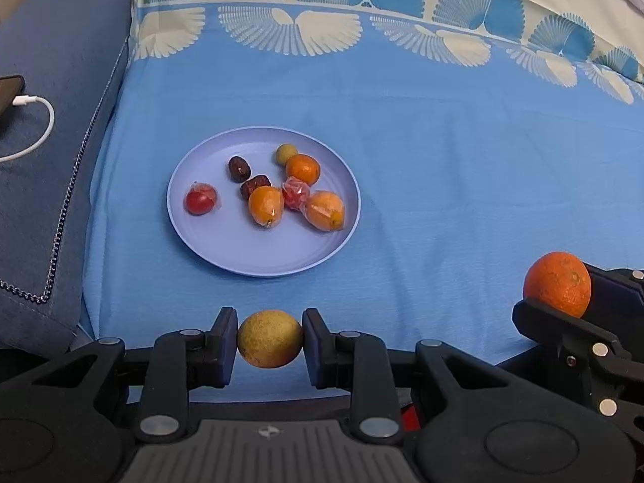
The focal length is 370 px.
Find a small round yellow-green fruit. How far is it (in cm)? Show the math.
Position in the image: (270, 339)
Endpoints: (270, 309), (270, 368)
Size in the image = 368 - 309 = 59 px
True size ~ 2.2 cm
Depth = focal length * true size / size in the image = 370 * 2.2 / 59 = 13.8 cm
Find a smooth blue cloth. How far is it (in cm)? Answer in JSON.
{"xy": [458, 171], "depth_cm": 44.5}
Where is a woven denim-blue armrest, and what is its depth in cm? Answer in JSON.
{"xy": [12, 191], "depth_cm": 25.2}
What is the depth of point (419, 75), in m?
0.57
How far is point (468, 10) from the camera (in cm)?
65.2
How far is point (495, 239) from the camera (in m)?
0.39
